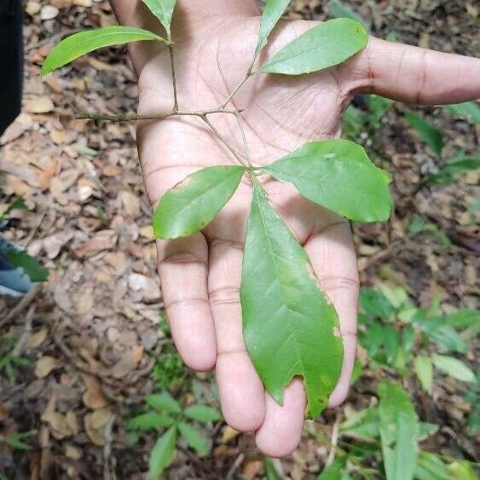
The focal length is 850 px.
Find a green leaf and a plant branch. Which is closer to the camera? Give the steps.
Green leaf: pixel (286, 312), depth: about 32.4 cm
Plant branch: pixel (148, 117), depth: about 37.1 cm
Depths: 32.4 < 37.1
Answer: green leaf
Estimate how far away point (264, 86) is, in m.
0.378
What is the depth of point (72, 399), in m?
0.465
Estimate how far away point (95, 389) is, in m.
0.471
